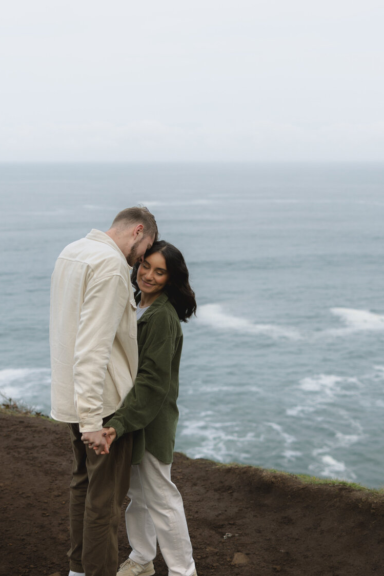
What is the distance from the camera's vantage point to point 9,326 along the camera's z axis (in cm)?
4534

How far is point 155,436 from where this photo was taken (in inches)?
176

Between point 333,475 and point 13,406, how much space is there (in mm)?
16956

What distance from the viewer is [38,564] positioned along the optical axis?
5125mm

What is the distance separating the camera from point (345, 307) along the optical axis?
5241cm

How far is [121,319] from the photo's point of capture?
4.12 m

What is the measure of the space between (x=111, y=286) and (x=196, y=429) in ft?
85.1

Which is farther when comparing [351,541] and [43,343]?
[43,343]

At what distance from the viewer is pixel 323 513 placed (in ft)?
20.2

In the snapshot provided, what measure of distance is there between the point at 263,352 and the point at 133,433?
36.7 metres

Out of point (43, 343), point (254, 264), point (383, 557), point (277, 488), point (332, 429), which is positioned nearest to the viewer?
point (383, 557)

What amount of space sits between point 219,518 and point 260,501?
0.58 m

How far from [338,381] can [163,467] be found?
32.2 meters

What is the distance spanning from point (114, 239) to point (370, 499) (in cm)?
381

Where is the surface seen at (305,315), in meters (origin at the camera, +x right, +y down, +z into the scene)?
(8.90, 2.21, 49.37)

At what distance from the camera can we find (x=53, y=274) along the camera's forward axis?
13.0 feet

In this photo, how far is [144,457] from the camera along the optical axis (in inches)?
179

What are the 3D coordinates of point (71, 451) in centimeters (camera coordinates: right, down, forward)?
(-154, 209, 792)

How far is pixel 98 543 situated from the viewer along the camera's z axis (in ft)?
14.0

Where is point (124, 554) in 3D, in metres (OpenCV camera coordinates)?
(-0.60, 2.35, 5.42)

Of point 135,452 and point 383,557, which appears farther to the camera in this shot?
point 383,557

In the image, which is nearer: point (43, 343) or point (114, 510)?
point (114, 510)

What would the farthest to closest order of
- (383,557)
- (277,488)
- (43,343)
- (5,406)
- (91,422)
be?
(43,343) → (5,406) → (277,488) → (383,557) → (91,422)
